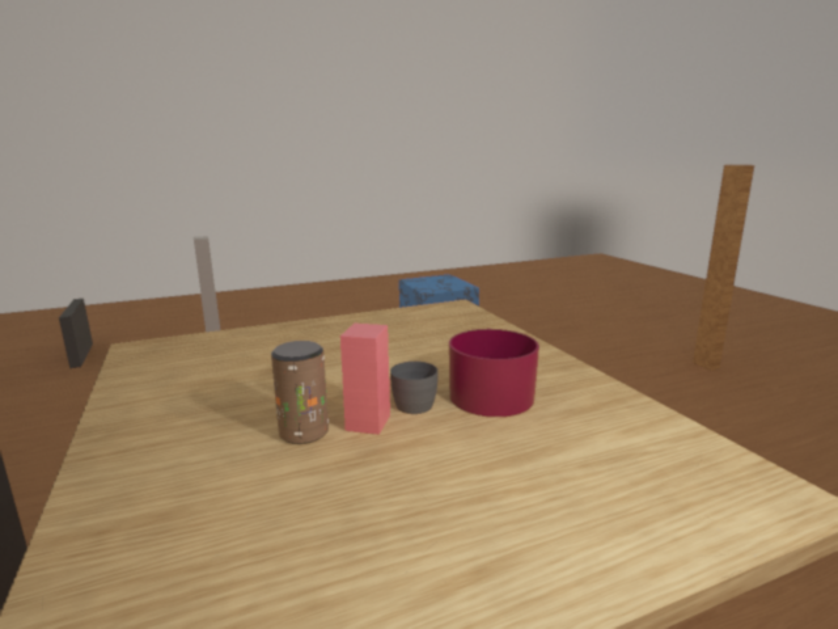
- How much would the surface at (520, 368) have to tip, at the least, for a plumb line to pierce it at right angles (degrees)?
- 89°
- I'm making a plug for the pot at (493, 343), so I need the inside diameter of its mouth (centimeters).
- 12.6 centimetres
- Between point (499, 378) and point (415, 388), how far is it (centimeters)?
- 11.7 centimetres
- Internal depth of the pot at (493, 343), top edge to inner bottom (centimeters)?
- 8.4 centimetres
